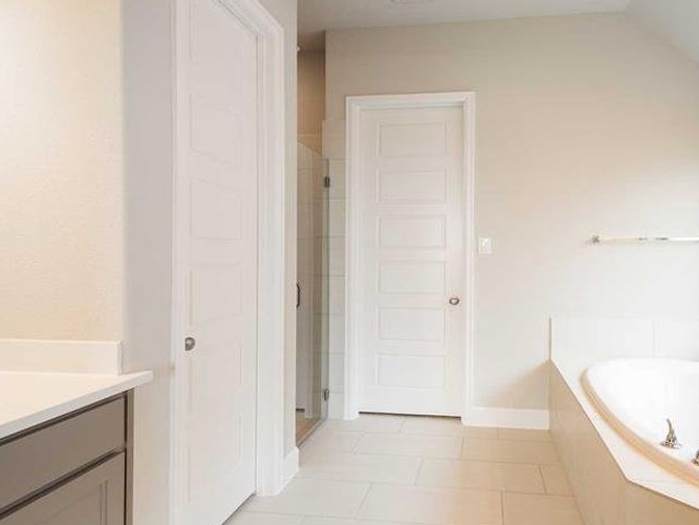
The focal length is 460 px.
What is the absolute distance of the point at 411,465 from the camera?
243cm

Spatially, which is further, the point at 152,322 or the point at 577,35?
the point at 577,35

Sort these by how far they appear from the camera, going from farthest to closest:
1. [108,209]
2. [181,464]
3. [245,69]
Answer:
[245,69]
[181,464]
[108,209]

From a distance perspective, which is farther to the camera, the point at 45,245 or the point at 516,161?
the point at 516,161

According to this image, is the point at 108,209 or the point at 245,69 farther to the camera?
the point at 245,69

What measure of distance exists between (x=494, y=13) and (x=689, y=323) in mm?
2324

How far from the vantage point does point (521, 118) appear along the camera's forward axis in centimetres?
286

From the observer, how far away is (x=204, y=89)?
1827mm

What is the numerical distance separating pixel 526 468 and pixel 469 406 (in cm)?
67

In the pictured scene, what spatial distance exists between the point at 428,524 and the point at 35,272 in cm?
166

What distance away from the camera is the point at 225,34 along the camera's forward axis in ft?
6.46

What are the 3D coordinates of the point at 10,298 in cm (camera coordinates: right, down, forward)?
(-90, 10, 142)

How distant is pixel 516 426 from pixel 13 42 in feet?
9.79

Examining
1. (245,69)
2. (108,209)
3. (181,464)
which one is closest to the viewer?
(108,209)

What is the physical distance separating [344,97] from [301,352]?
175 cm

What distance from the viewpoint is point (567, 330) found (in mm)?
2765

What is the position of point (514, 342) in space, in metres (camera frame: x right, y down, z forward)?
(1.11, 0.53, 2.88)

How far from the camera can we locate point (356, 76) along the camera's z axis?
3.17 metres

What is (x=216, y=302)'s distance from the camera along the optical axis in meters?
1.89

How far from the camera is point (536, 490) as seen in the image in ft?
6.80

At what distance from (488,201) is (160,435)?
2.26 meters

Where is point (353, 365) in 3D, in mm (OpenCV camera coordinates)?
(56, 713, 3192)

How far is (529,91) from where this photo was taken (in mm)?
2849
